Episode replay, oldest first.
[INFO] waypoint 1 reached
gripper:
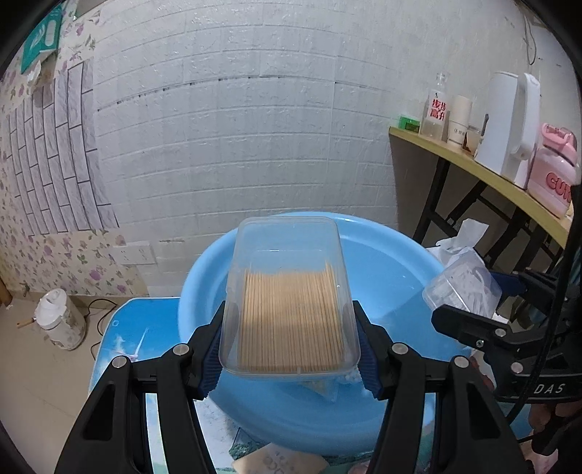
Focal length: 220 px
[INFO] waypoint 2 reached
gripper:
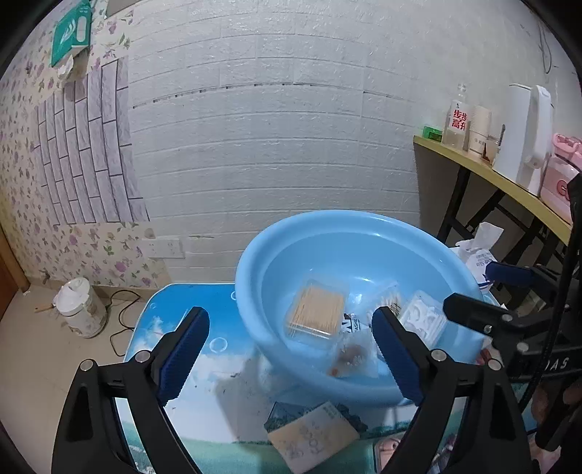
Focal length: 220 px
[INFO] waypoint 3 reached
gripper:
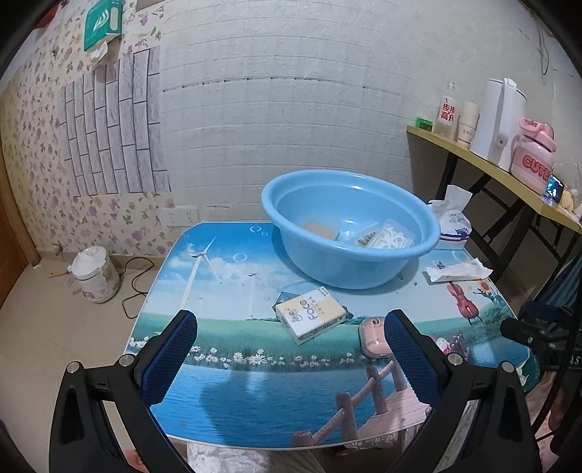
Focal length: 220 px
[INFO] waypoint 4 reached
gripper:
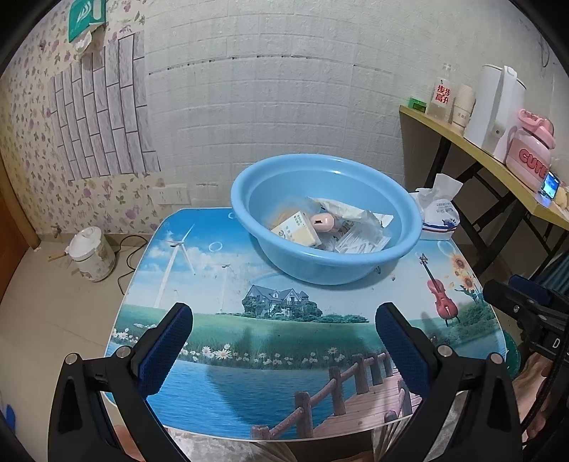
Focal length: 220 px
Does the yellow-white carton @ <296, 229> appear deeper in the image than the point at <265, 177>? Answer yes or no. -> no
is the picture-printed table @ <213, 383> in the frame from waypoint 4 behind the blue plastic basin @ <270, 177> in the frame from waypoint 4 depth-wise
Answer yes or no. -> no
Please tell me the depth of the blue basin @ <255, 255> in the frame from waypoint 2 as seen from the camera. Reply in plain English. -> About 218 mm from the camera.
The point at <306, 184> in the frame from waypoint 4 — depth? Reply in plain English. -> Approximately 374 mm.
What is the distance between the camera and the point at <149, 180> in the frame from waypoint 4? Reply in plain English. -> 771 mm, roughly.
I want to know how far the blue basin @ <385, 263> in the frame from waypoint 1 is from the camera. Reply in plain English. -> 255 mm from the camera.
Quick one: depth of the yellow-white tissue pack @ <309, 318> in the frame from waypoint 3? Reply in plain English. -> The depth is 222 mm.
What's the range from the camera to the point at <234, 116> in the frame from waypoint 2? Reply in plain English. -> It's 520 mm away.
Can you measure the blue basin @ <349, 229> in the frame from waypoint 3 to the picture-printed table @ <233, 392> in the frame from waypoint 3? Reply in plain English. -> Roughly 323 mm.
